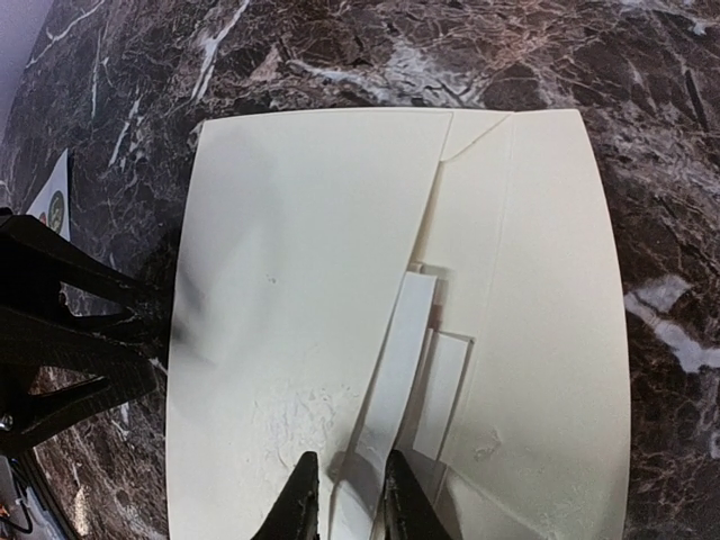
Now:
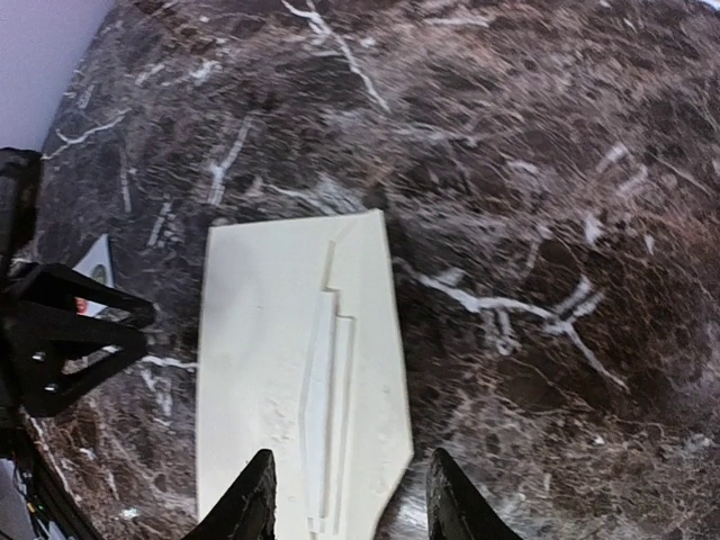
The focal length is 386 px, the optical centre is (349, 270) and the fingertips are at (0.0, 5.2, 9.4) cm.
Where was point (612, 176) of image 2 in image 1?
out of view
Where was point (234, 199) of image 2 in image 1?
[229, 87]
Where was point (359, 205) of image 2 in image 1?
[475, 103]
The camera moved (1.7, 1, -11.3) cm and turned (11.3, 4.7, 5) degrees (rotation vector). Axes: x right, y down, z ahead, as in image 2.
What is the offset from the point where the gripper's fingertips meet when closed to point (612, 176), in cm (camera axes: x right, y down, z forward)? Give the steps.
Match in image 1: out of view, so can't triangulate
Estimated depth: about 15.8 cm
Right of the camera: about 13.1 cm
Down from the camera: about -4.7 cm
Offset = (right, down, depth) - fingertips = (13.1, -4.7, 15.8) - (0.0, 5.2, 9.4) = (13.1, -9.9, 6.4) cm
Would the fingertips close on that exact spot? no
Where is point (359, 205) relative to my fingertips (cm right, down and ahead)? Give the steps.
Match in image 1: (475, 103)
Lens distortion: too large to triangulate
Estimated depth: about 21.1 cm
Right of the camera = (x - centre x) * depth / focal length = (359 - 349) * 21.1 / 386 = 0.5 cm
Down from the camera = (y - centre y) * depth / focal length = (205 - 270) * 21.1 / 386 = -3.6 cm
Offset = (right, down, depth) - fingertips = (0.5, -3.6, 21.1) - (0.0, 5.2, 9.4) = (0.5, -8.8, 11.7) cm
Would the fingertips close on that exact spot? no
